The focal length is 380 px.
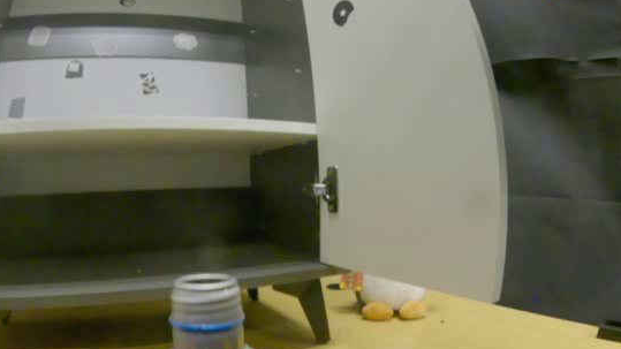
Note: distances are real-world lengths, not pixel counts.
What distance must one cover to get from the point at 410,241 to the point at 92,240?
489mm

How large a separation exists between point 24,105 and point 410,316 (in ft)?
2.543

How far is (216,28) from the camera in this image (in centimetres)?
68.7

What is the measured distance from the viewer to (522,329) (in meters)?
0.500

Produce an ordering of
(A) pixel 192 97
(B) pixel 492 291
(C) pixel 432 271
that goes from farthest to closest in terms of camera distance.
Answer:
(A) pixel 192 97 → (C) pixel 432 271 → (B) pixel 492 291

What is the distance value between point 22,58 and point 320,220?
595 millimetres

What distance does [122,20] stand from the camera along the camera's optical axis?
1.914 ft

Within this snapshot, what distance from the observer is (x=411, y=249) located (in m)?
0.341

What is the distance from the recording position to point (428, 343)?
1.569 ft

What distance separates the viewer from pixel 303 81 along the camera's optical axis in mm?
515

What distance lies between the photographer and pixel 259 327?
1.746ft

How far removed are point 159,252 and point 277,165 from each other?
244 millimetres

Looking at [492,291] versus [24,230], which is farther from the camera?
[24,230]

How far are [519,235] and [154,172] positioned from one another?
0.947m

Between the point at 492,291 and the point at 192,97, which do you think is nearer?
the point at 492,291

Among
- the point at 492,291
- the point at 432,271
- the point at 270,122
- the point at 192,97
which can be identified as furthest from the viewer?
the point at 192,97

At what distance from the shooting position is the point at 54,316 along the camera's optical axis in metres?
0.474

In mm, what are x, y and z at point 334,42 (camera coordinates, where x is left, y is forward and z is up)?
(-37, 433, 186)

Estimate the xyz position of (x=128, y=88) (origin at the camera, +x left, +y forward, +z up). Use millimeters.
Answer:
(312, 583, 185)

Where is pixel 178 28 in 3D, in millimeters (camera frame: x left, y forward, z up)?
(240, 643, 337)

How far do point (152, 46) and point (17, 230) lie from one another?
17.68 inches

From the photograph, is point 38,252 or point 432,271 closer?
point 432,271

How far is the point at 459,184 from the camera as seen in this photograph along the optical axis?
0.298 m
